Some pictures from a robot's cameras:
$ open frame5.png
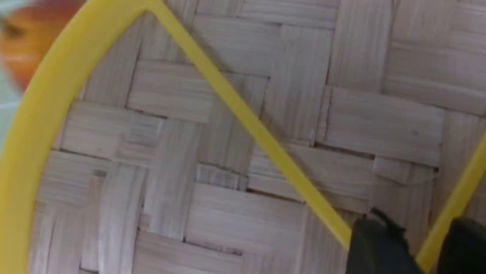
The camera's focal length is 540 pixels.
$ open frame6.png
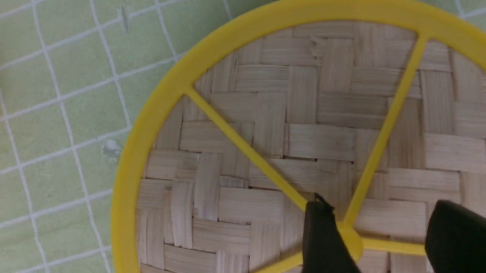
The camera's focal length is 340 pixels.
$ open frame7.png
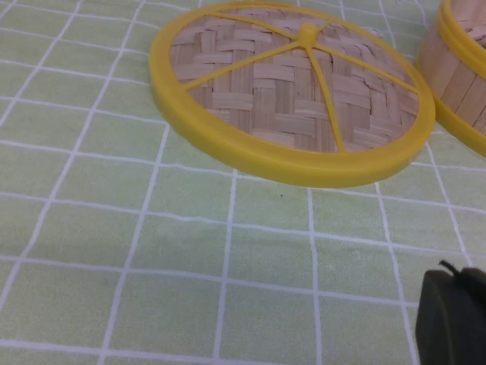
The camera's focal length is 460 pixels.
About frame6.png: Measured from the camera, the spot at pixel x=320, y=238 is 9.3 centimeters away.
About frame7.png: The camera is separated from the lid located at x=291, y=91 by 31.0 centimeters.
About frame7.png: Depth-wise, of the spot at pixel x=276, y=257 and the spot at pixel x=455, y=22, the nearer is the spot at pixel x=276, y=257.
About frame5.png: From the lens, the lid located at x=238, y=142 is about 13.7 centimeters away.
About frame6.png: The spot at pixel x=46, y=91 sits 26.0 centimeters from the camera.
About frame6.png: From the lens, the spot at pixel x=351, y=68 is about 18.3 centimeters away.
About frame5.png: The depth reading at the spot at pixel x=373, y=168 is 13.4 centimeters.
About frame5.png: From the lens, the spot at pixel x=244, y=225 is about 13.5 centimeters away.
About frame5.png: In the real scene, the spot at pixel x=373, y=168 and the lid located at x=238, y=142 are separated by 3.4 centimeters, point to point.
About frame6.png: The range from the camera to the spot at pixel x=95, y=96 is 25.5 centimeters.
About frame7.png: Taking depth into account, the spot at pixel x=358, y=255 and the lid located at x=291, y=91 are 12.1 centimeters apart.
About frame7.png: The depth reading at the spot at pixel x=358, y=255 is 25.5 centimeters.
